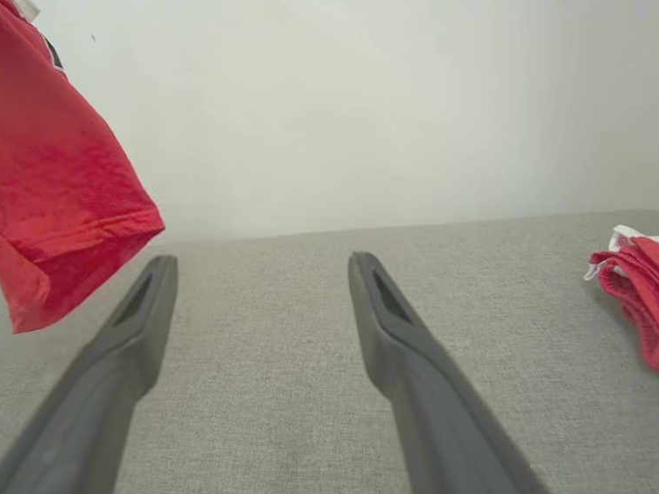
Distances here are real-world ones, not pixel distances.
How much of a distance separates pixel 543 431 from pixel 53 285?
28.6cm

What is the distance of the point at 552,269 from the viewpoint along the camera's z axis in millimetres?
360

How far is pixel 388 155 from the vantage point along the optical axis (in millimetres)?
594

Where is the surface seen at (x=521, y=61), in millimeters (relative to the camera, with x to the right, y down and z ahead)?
(230, -224, 540)

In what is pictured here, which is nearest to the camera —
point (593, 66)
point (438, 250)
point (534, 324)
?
point (534, 324)

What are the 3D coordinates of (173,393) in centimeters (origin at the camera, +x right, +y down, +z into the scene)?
(-10.1, 9.5, 26.4)

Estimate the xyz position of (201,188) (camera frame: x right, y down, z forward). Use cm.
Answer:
(-19.2, -8.9, 62.6)

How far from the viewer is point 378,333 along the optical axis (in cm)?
8.5

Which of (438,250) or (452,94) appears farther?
(452,94)

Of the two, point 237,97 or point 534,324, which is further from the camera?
point 237,97

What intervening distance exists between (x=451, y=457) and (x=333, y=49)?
1.814 feet

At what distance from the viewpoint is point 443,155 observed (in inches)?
23.27

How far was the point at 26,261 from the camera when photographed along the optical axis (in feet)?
0.740

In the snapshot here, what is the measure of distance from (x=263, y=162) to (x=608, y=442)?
1.639 feet

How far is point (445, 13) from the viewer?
1.707 ft

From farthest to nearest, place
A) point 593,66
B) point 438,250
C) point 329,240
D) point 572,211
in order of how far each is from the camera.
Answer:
point 572,211 > point 593,66 > point 329,240 > point 438,250

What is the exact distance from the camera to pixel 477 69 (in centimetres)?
54.5

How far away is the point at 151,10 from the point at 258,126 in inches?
7.86

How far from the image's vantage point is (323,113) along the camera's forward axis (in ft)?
1.882

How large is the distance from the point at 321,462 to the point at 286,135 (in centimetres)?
45.7

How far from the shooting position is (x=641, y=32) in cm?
52.2

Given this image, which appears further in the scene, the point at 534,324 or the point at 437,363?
the point at 534,324

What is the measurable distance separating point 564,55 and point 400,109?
7.75 inches
